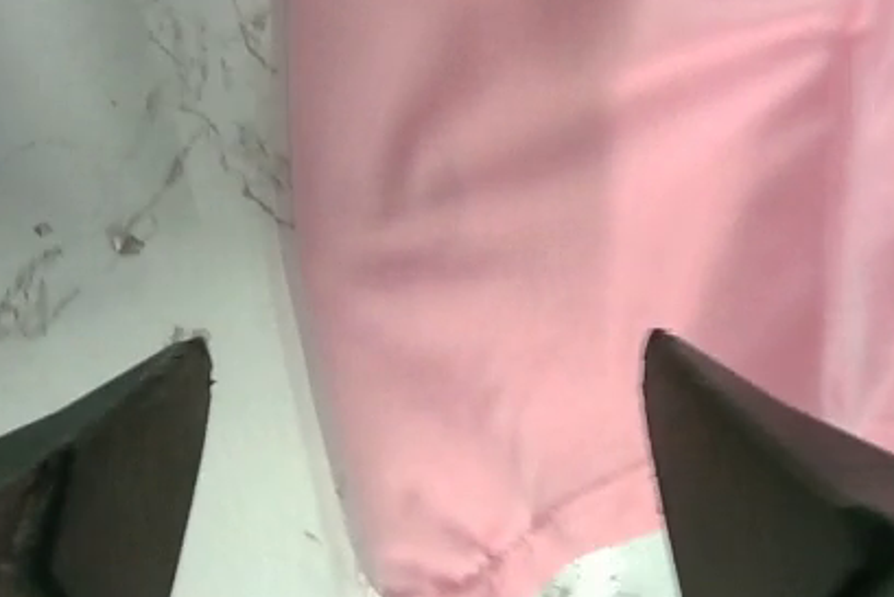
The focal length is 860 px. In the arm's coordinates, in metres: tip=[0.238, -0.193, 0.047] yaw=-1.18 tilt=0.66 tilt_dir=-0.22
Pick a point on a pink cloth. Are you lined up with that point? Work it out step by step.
Pink cloth: at (678, 14)
Where the gripper would land, going straight down: (351, 284)
Gap right in the image ≈ 0.077 m
Gap up in the image ≈ 0.053 m
Image right, in the arm's axes = (cos(yaw), sin(yaw)) = (cos(-1.18), sin(-1.18)) = (0.381, -0.925)
Image up, in the arm's axes = (-sin(yaw), cos(yaw)) = (0.925, 0.381)
Move = gap right × image right + gap up × image up = 0.077 × (0.381, -0.925) + 0.053 × (0.925, 0.381) = (0.078, -0.051) m
New position = tip + move = (0.238, -0.193) + (0.078, -0.051) = (0.316, -0.244) m
Length of the move = √(0.078² + (-0.051)²) = 0.093 m
Lined up (within 0.02 m)? 0.093 ≥ 0.02, so no
